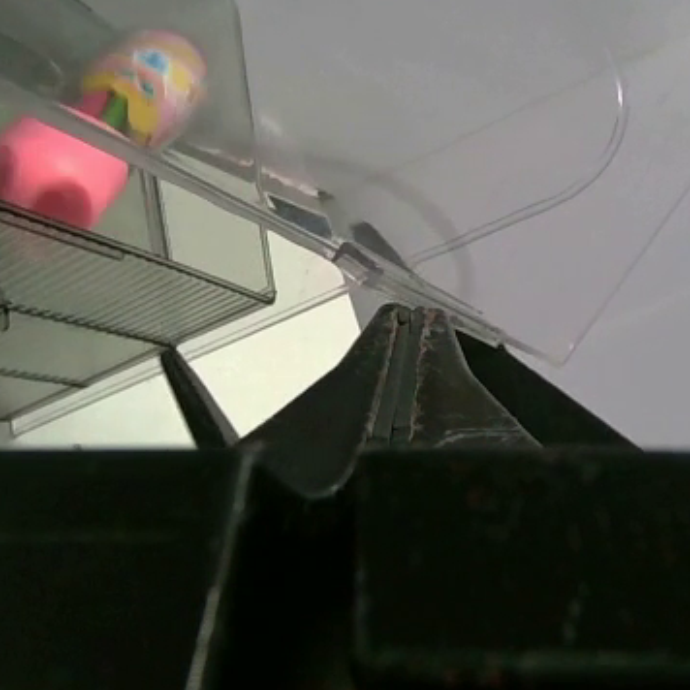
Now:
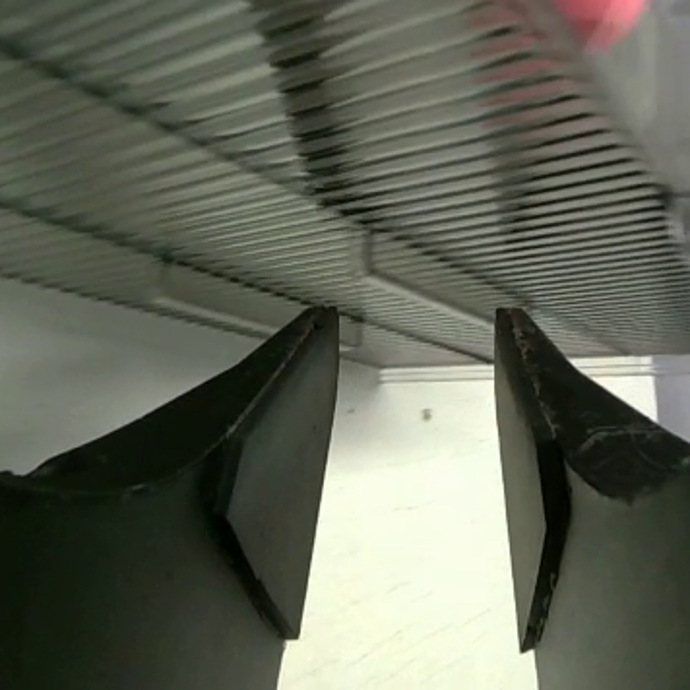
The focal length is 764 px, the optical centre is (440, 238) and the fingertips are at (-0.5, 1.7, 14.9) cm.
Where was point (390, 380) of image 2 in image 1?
[22, 431]
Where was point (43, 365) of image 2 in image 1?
out of view
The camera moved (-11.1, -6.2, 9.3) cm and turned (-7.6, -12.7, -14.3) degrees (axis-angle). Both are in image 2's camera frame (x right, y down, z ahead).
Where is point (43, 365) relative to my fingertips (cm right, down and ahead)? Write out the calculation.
Same point in image 1: out of view, so can't triangulate
Estimated depth: about 19.0 cm
Right of the camera = (x - centre x) * depth / focal length = (43 - 440) * 19.0 / 764 = -9.9 cm
Down from the camera = (y - centre y) * depth / focal length = (365 - 238) * 19.0 / 764 = 3.2 cm
Offset = (right, down, depth) - fingertips = (-9.9, 3.2, 19.0) - (-0.5, 1.7, 14.9) = (-9.4, 1.5, 4.1) cm
Is that point where the fingertips would close? no
